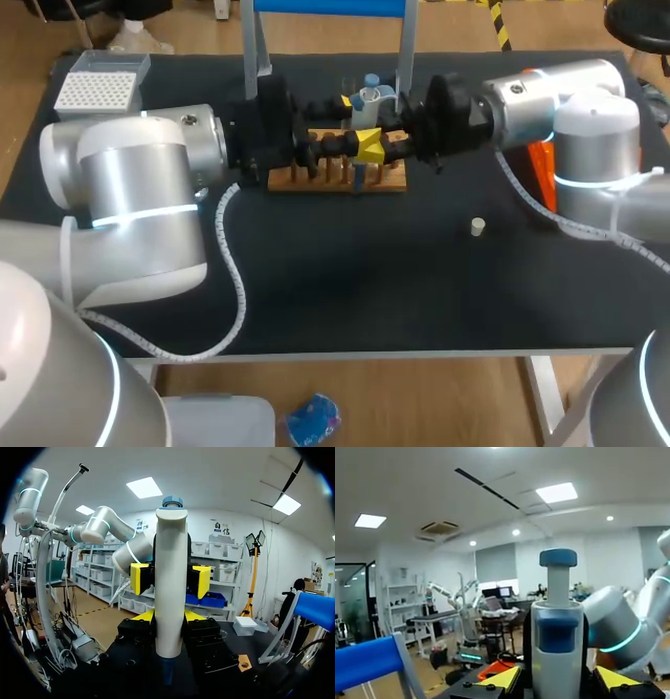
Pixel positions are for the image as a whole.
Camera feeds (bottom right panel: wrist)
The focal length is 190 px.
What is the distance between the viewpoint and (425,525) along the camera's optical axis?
3.914 meters

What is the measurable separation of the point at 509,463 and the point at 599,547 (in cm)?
367.6

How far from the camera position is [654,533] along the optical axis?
4.009 m

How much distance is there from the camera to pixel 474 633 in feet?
9.632

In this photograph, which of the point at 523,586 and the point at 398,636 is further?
the point at 523,586

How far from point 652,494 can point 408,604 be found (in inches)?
226.86

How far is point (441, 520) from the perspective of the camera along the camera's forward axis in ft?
12.407

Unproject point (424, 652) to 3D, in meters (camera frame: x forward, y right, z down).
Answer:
(3.470, -1.668, 1.497)

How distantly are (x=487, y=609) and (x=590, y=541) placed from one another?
12.155 feet

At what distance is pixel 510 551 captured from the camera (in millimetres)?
6106

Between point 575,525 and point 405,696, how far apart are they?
15.826 feet

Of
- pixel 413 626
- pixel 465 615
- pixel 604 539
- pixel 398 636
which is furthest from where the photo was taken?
pixel 604 539

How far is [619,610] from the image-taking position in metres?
0.274

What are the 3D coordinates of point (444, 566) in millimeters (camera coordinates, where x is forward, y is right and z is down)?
(5850, -1815, -243)

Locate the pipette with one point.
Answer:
[558, 677]

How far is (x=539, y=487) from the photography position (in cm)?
283.8

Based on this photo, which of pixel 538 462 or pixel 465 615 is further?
pixel 465 615

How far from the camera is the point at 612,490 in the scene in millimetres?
2742
